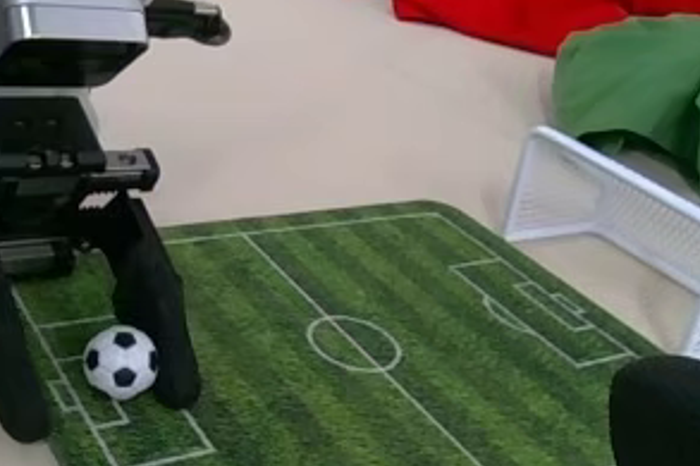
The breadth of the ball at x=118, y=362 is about twenty-two millimetres.
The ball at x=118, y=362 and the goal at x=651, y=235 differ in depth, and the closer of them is the ball.
